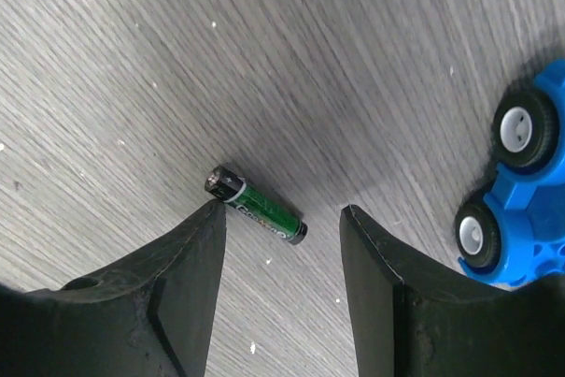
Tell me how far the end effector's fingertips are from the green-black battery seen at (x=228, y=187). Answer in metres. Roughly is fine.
0.02
